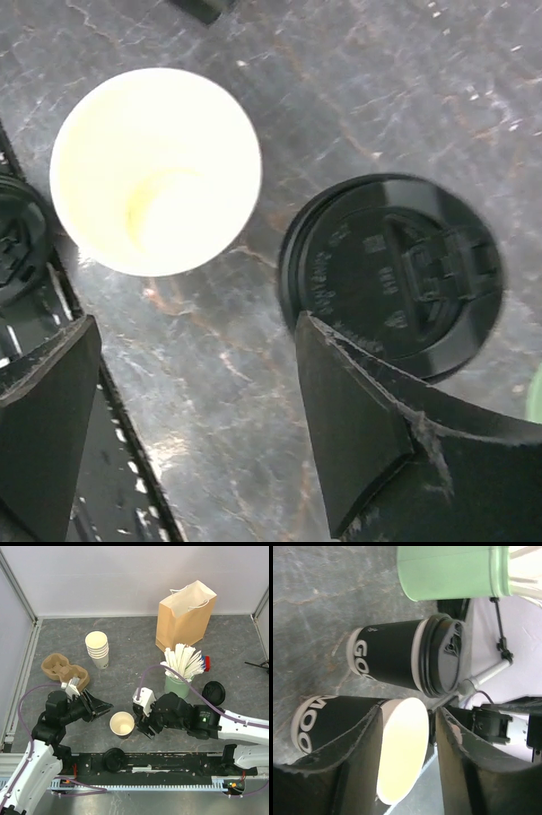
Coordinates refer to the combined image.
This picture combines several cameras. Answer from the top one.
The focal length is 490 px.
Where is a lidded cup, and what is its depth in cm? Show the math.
Position in the image: (392, 271)
Endpoints: (287, 231), (501, 306)
Span in the image = √((501 − 287)² + (306 − 231)²) = 227 px
Actual span ≈ 8.6 cm
Depth = focal length × actual span / span in the image = 490 × 8.6 / 227 = 18.6 cm
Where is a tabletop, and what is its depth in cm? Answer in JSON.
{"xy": [426, 79], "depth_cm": 31.7}
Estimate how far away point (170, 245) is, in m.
0.311
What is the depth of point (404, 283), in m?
0.190
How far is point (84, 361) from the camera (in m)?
0.130
